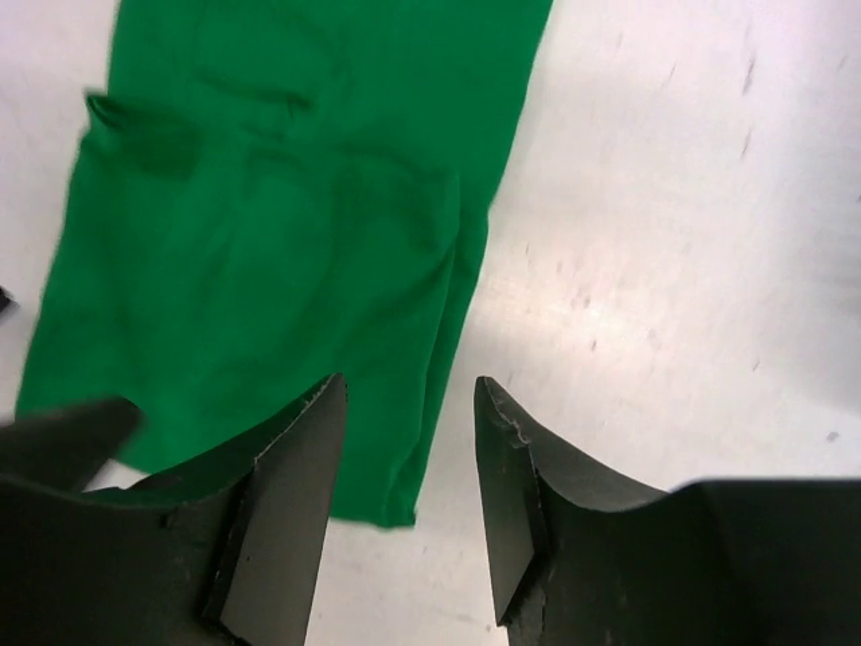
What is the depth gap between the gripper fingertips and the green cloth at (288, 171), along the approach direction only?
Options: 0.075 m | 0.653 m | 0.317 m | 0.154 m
0.154 m
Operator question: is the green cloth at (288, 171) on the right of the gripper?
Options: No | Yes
No
